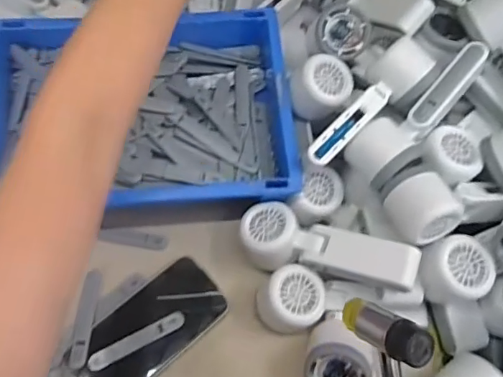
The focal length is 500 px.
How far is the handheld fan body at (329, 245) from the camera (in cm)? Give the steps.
Edges: (239, 228), (417, 272)
True size ≈ 17.6 cm
Size in pixels = √((417 − 239)² + (272 − 228)²) = 183 px
Depth = focal length × true size ÷ size in pixels = 500 × 17.6 ÷ 183 = 48.1 cm
